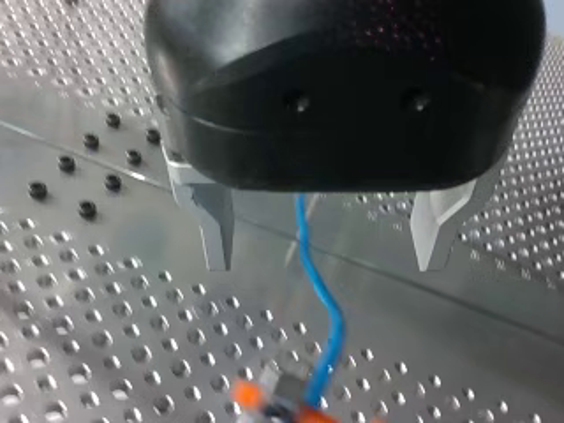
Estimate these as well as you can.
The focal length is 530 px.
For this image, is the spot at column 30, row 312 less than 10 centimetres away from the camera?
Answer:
nope
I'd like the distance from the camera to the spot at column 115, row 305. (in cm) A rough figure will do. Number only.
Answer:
27
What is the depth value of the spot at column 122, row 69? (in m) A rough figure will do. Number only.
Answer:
0.44
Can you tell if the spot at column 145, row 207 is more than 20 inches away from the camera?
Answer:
nope
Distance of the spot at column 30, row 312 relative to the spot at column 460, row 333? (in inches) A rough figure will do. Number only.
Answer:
9
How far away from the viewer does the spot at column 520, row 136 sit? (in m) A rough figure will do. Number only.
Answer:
0.57
